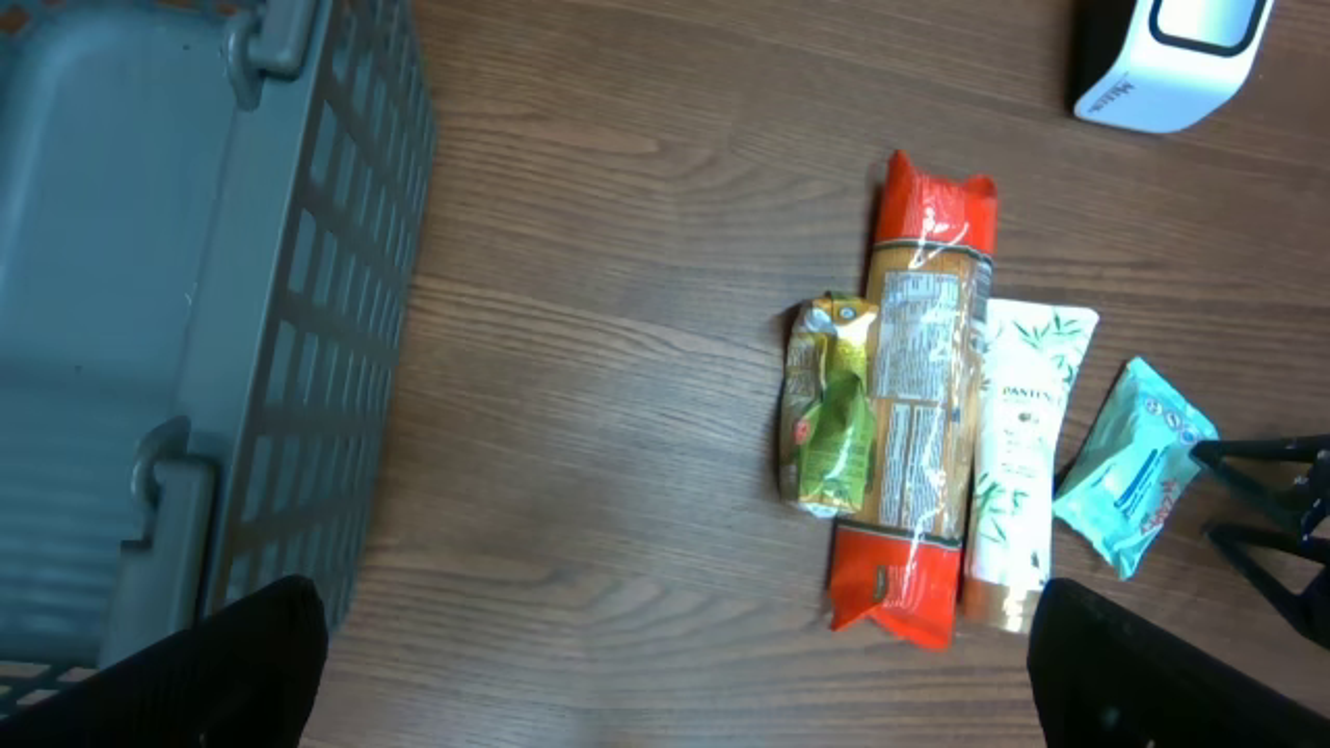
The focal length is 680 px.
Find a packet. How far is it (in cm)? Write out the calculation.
Position in the image: (828, 424)
Edges: (821, 516), (835, 296)
Size in pixels = √((835 - 821)² + (516 - 296)²) = 220 px
Real size ≈ 12.7 cm
Distance from the camera = focal length · real size / size in pixels = 680 · 12.7 / 220 = 39.3 cm
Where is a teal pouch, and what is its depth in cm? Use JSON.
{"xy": [1133, 470], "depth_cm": 43.7}
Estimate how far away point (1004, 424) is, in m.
0.420
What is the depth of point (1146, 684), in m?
0.069
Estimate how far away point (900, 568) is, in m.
0.399
